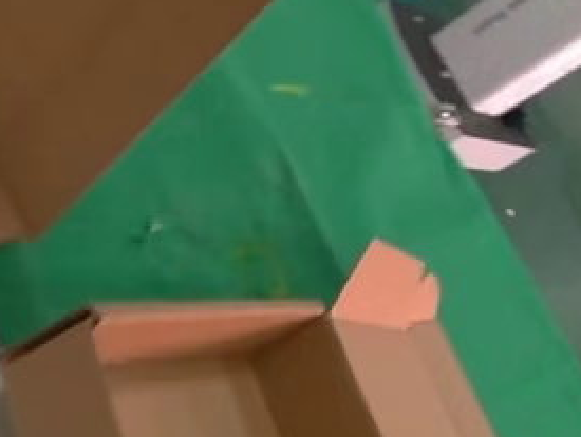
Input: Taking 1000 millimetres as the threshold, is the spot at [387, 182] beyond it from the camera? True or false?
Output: False.
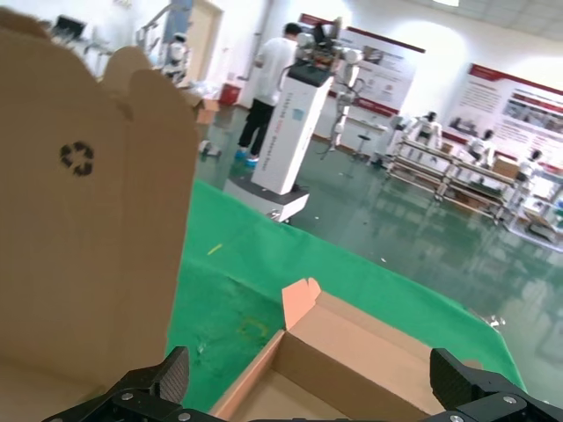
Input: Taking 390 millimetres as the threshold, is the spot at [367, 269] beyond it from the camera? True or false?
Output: True.
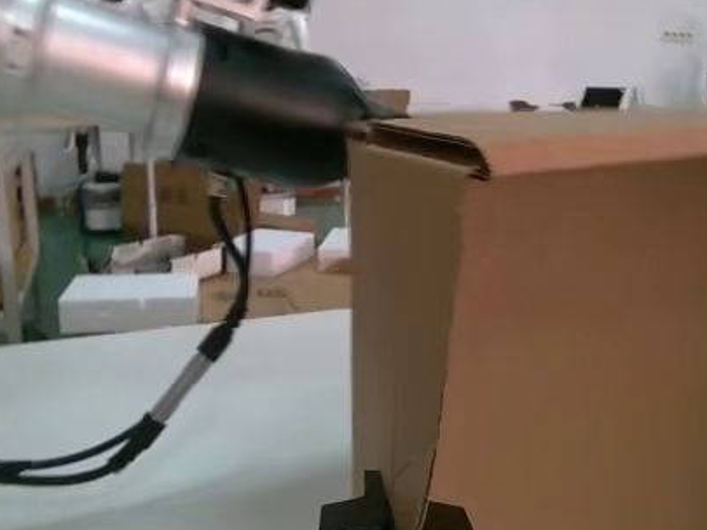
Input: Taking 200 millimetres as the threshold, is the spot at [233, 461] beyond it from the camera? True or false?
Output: True.
